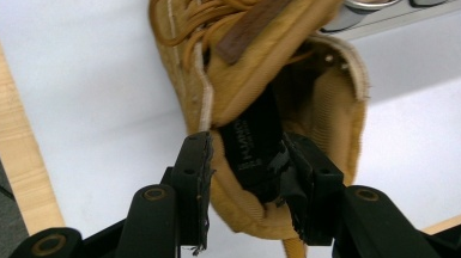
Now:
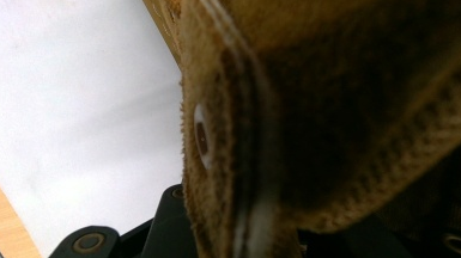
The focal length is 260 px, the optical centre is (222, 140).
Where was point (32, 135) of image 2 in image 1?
[91, 175]
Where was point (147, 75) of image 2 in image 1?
[171, 141]
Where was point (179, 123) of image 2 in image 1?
hidden
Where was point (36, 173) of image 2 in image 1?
[88, 202]
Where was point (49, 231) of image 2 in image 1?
hidden
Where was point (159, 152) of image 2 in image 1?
hidden
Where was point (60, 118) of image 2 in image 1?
[111, 165]
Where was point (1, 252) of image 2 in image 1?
out of view
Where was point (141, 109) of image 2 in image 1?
[165, 161]
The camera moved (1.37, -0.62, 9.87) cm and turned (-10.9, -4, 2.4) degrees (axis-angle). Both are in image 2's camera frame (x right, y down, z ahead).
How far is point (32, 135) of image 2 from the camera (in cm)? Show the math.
Same point in image 1: (91, 175)
Lens distortion: small
With the camera's turn undone = (91, 175) rotated by (10.9, 4, -2.4) degrees = (115, 130)
Parallax in x = 115 - 32 = 83 px
Pixels from centre = 115 - 222 = -107 px
Depth = (focal length * move right - pixels from centre * move ahead) / parallax = (260 * 1.37 - (-107) * 9.87) / 83 = (356.2 - (-1056.09)) / 83 = 1412.29 / 83 = 17.0 cm
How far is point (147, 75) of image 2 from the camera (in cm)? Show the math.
Same point in image 1: (171, 141)
Lens distortion: small
With the camera's turn undone = (171, 141) rotated by (10.9, 4, -2.4) degrees = (188, 93)
Parallax in x = 188 - 147 = 41 px
Pixels from centre = 188 - 222 = -34 px
Depth = (focal length * move right - pixels from centre * move ahead) / parallax = (260 * 1.37 - (-34) * 9.87) / 41 = (356.2 - (-335.58)) / 41 = 691.78 / 41 = 16.9 cm
